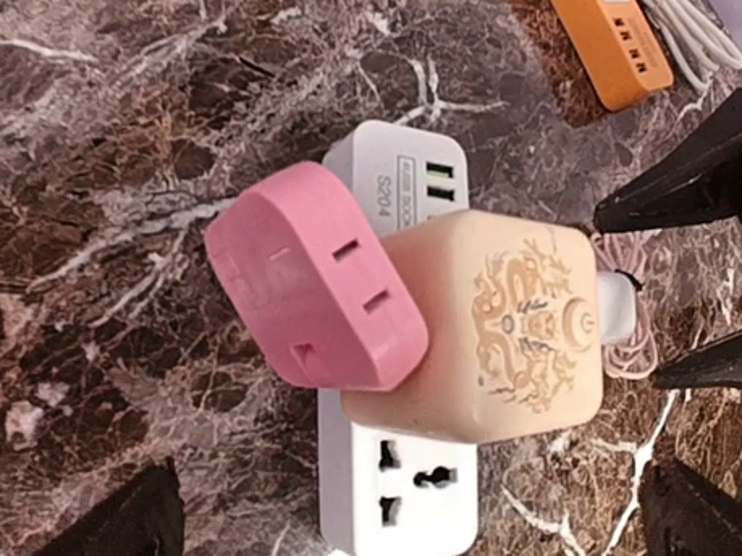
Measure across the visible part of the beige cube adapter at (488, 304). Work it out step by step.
Physical size ≈ 5.5 cm
Opposite edges: (464, 441), (505, 217)
Size in the image = √((505 - 464)² + (441 - 217)²) = 228 px
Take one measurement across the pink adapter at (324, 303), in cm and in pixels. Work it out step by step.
Physical size ≈ 5.2 cm
Opposite edges: (256, 186), (374, 390)
Size in the image = √((374 - 256)² + (390 - 186)²) = 236 px
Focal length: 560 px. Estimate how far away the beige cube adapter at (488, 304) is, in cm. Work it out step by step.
Distance = focal length × physical size / size in the image = 560 × 5.5 / 228 = 13.5 cm
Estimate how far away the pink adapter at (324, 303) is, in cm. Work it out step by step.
Distance = focal length × physical size / size in the image = 560 × 5.2 / 236 = 12.3 cm
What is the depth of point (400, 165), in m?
0.20
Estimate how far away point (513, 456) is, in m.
0.23
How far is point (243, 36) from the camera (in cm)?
21.7
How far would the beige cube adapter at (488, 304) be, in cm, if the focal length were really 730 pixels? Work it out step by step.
Distance = focal length × physical size / size in the image = 730 × 5.5 / 228 = 17.6 cm
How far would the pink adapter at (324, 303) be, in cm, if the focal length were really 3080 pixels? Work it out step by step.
Distance = focal length × physical size / size in the image = 3080 × 5.2 / 236 = 67.9 cm
